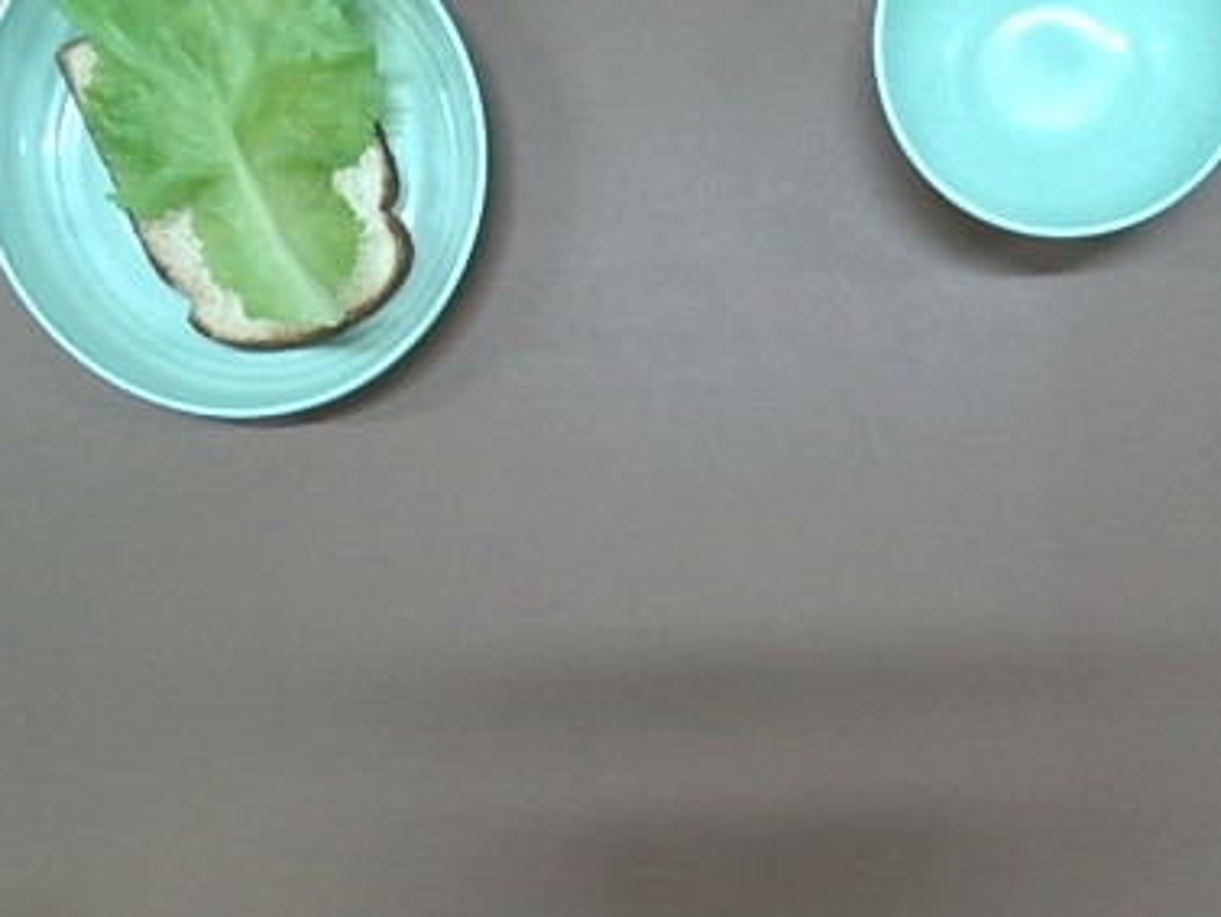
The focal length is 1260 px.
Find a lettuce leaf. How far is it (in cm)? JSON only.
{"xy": [238, 92], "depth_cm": 45.9}
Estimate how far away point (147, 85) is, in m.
0.467
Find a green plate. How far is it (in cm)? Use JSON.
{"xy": [63, 244], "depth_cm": 48.9}
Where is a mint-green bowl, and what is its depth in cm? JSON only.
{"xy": [1070, 17], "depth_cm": 46.6}
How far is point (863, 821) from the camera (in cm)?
52.4
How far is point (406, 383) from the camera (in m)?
0.506
